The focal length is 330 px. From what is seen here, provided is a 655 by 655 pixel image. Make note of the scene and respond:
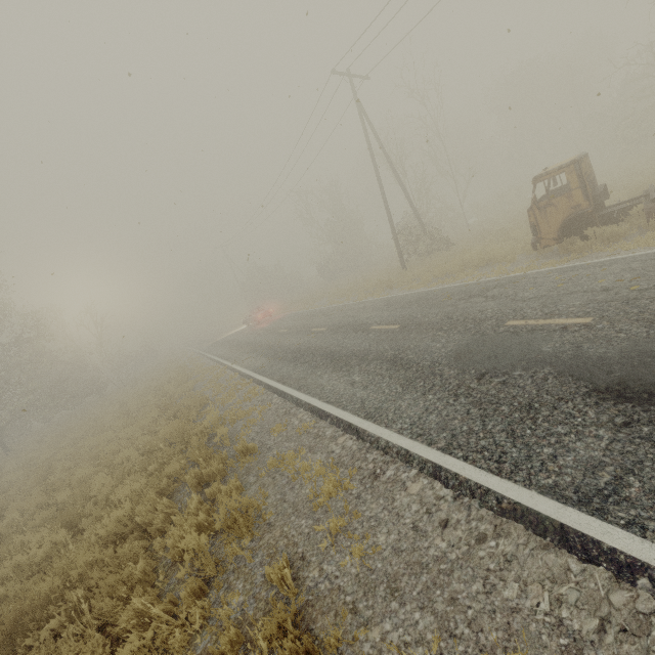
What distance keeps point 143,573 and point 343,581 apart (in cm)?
338

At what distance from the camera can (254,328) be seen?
28.3 m

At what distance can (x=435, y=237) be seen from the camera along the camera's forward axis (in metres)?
20.1

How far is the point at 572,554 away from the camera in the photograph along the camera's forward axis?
107 inches

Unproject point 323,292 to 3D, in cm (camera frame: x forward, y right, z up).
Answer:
(3023, -33, 326)

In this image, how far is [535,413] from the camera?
4105mm

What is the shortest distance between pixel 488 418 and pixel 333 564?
2.67 meters

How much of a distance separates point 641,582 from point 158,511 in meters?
7.08

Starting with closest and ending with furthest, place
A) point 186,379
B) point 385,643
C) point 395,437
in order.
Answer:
point 385,643 → point 395,437 → point 186,379

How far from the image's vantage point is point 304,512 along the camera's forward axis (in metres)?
4.66

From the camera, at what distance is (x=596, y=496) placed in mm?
2912

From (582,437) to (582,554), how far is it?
1.25m

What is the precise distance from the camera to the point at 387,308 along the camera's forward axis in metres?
12.9

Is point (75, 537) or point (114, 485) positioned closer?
point (75, 537)

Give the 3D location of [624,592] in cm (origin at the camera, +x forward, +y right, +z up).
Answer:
(236, 214, -190)

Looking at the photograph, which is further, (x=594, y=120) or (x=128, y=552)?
(x=594, y=120)

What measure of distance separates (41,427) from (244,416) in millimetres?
32732

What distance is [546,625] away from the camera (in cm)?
241

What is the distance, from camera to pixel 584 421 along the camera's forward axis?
3.67 metres

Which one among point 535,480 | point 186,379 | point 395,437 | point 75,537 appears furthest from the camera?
point 186,379
